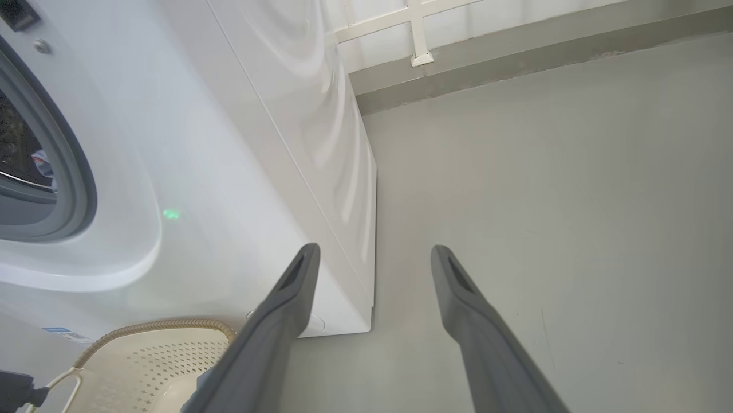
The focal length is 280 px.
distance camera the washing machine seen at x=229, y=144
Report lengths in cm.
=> ~18 cm
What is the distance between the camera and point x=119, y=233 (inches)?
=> ~11 in
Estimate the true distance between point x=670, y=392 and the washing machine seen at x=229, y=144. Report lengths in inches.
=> ~18 in
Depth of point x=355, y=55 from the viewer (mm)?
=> ~848 mm
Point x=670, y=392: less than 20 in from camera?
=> Yes
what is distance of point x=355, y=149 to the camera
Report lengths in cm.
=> ~46 cm
